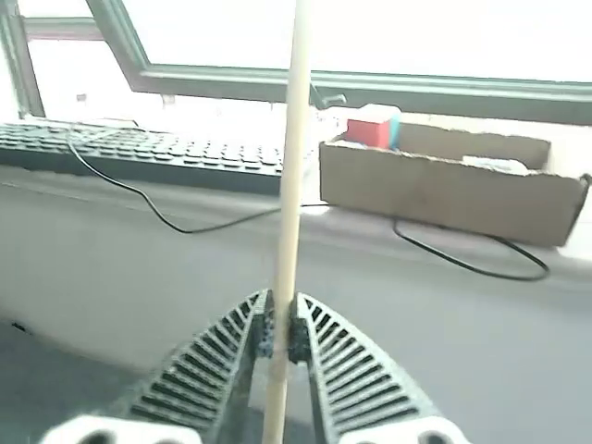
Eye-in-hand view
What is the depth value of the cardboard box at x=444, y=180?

0.300 meters

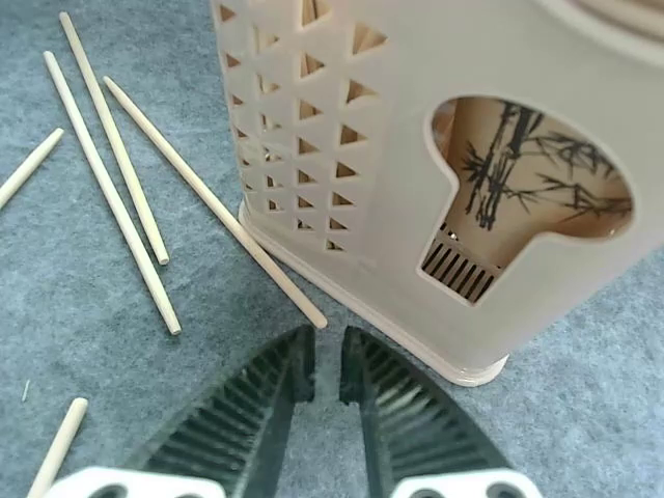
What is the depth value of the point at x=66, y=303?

0.197 meters

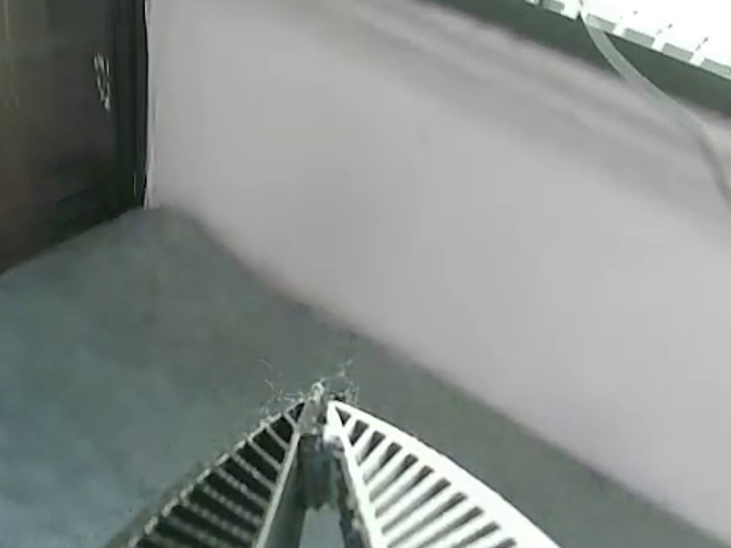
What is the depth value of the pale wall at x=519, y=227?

0.480 meters

